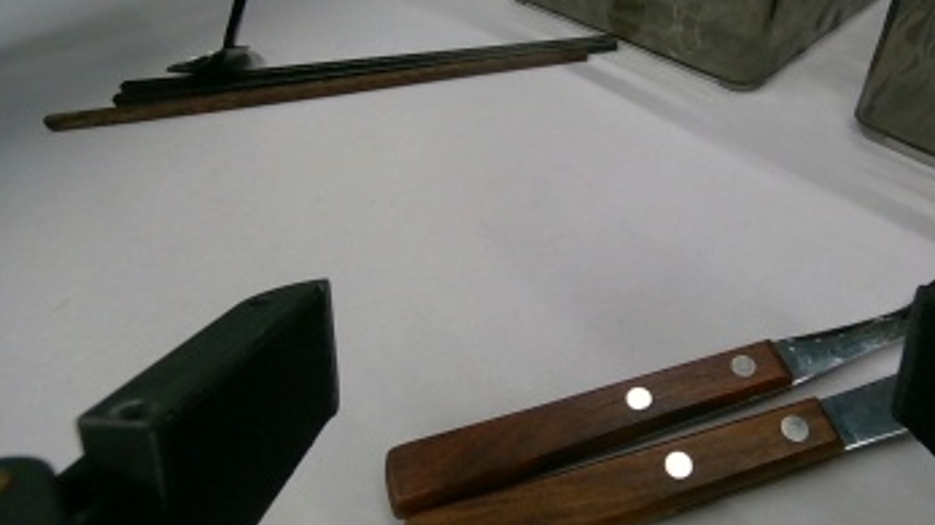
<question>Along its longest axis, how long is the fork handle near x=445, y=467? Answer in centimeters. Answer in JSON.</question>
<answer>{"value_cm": 9.4}</answer>
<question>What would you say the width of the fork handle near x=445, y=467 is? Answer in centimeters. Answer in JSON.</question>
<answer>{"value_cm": 1.3}</answer>
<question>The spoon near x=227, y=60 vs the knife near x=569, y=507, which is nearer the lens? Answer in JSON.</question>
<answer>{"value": "knife"}</answer>
